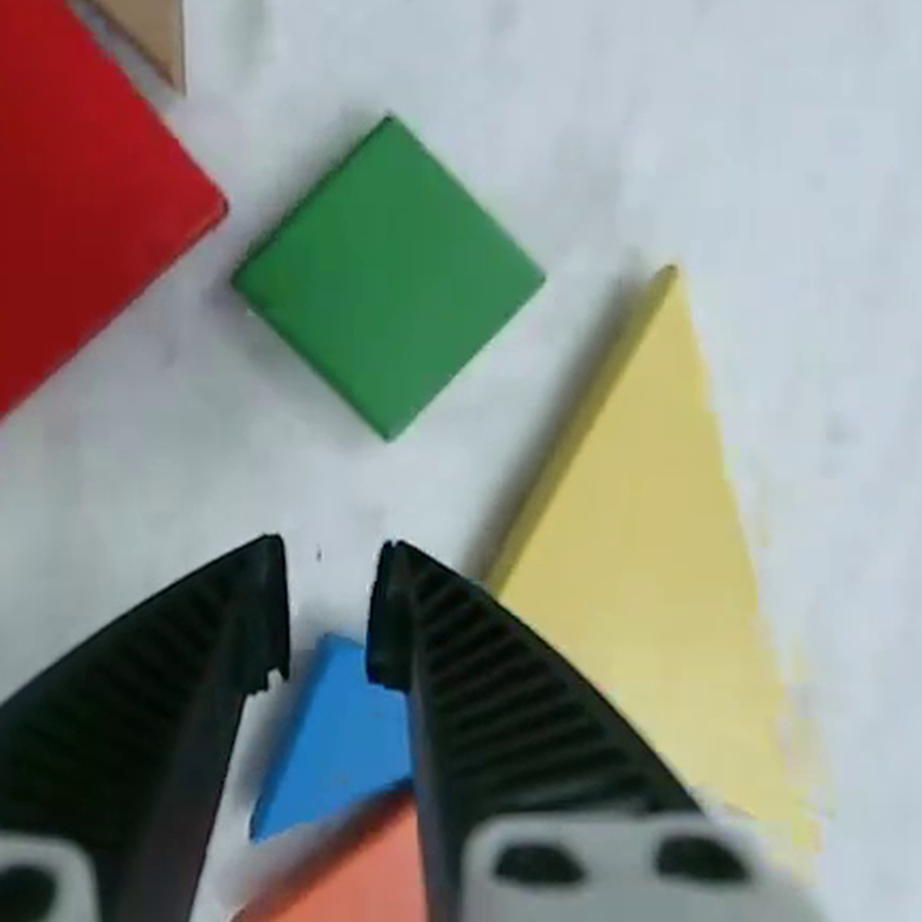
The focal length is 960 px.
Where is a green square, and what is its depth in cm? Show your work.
Pixel: (388, 277)
Endpoints: (307, 360), (470, 198)
Apparent size = √((470 − 307)² + (360 − 198)²) = 230 px
Real size ≈ 3.7 cm
Depth = focal length × real size / apparent size = 960 × 3.7 / 230 = 15.4 cm
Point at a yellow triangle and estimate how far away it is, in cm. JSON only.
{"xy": [624, 561], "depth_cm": 16.0}
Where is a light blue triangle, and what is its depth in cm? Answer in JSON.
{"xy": [346, 742], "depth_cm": 16.0}
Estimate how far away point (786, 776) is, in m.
0.17
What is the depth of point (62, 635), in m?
0.16
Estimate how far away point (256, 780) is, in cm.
16.3
